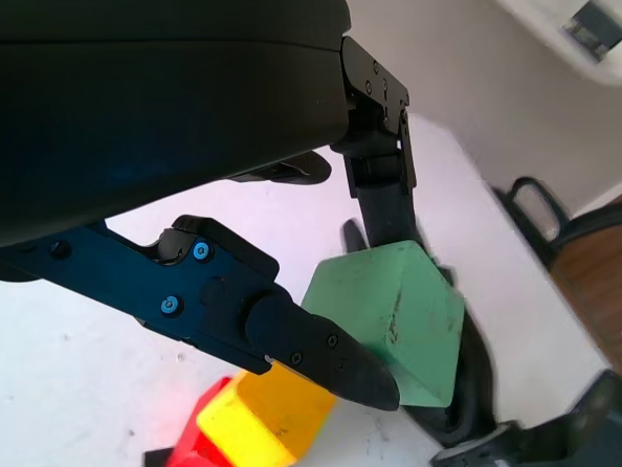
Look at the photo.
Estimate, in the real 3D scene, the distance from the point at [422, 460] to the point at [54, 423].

It's about 10.1 inches.

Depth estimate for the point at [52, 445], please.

Estimated at 8.3 inches.

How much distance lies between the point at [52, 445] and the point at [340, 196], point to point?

Somewhere around 12.3 inches.

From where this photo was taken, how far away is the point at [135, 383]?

The depth is 9.6 inches.

